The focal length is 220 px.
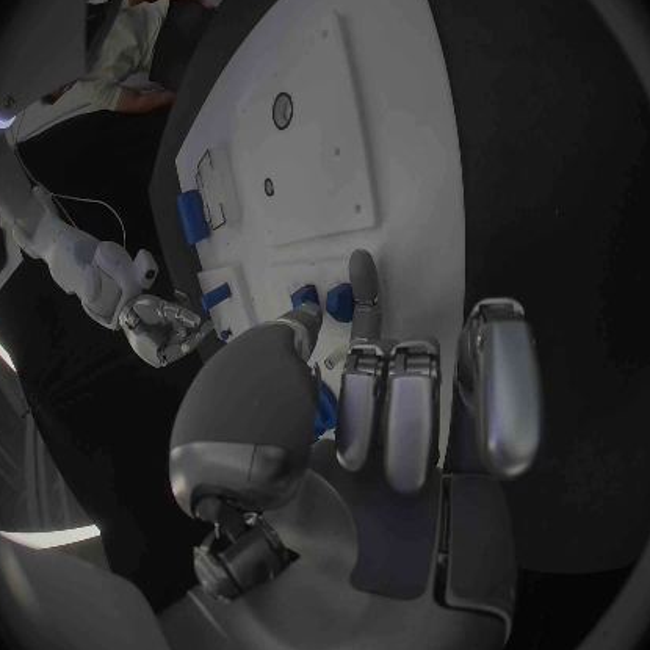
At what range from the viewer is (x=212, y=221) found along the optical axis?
21.4 centimetres

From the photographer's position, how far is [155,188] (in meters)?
0.416

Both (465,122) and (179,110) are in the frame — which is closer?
(465,122)

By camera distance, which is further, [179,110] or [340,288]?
[179,110]

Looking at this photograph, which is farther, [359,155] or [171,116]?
[171,116]

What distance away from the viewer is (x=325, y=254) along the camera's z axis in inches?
6.24

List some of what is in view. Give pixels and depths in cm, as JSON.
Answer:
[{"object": "small blue peg", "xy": [326, 406], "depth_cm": 21.8}]

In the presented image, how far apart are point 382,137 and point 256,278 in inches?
6.92

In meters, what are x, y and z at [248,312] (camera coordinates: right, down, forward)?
(-0.095, -0.012, 0.255)

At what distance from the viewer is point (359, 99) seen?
0.311ft

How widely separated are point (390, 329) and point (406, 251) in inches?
1.84

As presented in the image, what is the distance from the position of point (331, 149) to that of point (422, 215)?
2.48 inches

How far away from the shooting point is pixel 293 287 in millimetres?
183

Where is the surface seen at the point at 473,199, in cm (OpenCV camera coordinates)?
(7.7, -5.2, 8.7)

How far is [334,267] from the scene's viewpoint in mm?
148

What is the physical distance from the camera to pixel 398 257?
0.407 ft

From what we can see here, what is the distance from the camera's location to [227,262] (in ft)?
0.860

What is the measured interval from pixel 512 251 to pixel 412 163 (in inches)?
2.59
